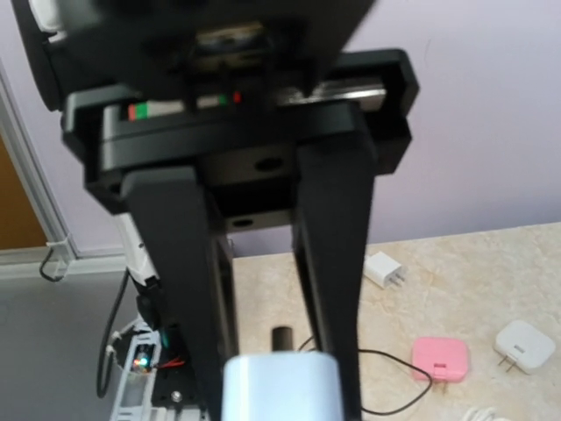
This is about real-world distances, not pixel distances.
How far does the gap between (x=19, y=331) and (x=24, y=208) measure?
233 mm

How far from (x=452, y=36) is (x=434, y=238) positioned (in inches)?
12.35

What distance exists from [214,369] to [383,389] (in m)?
0.440

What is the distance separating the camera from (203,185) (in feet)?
0.402

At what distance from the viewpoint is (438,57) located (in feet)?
1.911

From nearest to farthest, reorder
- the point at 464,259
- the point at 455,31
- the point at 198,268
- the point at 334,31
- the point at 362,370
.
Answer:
the point at 334,31 < the point at 198,268 < the point at 362,370 < the point at 455,31 < the point at 464,259

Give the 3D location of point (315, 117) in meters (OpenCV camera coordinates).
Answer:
(0.010, -0.024, 0.113)

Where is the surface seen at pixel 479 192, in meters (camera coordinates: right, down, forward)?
(0.339, -0.031, 0.709)

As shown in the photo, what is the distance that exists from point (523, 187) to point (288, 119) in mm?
725

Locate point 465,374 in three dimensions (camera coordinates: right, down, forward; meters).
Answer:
(0.219, 0.189, 0.478)

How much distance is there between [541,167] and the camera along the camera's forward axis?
2.240 feet

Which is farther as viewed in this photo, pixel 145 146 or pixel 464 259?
pixel 464 259

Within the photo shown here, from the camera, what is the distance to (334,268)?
111 millimetres

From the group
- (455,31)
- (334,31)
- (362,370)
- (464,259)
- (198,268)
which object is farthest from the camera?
(464,259)

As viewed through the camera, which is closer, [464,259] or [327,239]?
[327,239]

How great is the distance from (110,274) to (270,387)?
27.20 inches

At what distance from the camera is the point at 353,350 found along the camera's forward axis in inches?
4.44

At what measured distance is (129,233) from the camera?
1.426 ft

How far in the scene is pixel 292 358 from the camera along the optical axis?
3.43 inches

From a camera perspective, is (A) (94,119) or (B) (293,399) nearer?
(B) (293,399)

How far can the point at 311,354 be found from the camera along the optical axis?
89mm

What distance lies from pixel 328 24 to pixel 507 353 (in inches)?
21.38

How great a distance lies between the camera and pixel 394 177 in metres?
0.691
